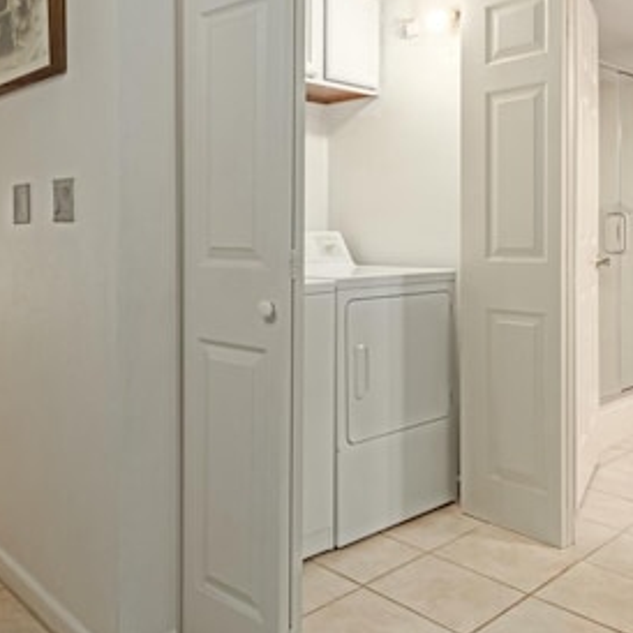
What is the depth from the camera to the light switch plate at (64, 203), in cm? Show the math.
Edges: (63, 177), (63, 223)
Physical size across the view ~ 12.3 cm
Apparent size = 223 - 177 = 46 px
Focal length ~ 690 px
Distance from the camera = focal length * physical size / apparent size = 690 * 12.3 / 46 = 184.5 cm
